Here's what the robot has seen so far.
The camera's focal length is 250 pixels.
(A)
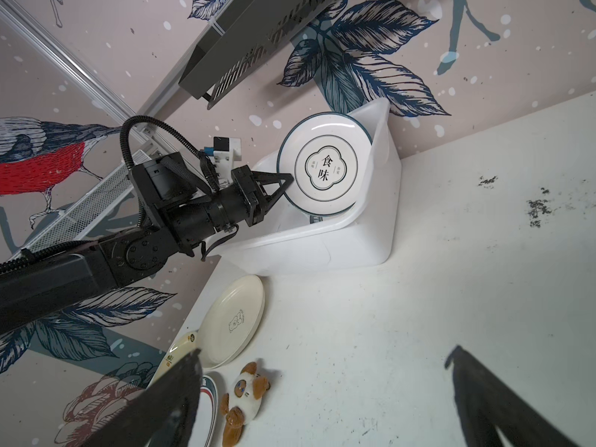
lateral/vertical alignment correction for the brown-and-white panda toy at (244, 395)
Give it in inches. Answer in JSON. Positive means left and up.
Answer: {"left_in": 5.0, "up_in": -12.3}
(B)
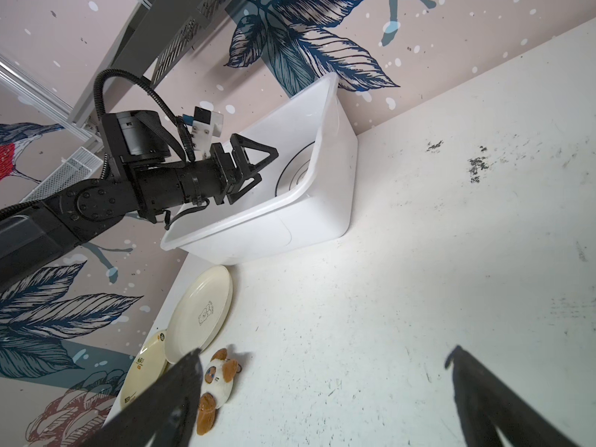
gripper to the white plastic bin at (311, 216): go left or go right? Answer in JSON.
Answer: {"estimate": "left"}
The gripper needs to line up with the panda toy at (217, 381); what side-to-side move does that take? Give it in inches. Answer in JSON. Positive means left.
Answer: {"left_in": 6.5}
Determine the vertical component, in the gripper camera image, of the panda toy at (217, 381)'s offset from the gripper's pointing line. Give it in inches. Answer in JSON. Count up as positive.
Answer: {"up_in": -11.4}
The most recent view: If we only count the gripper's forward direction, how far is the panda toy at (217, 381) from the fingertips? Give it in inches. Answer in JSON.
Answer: {"estimate_in": 7.0}
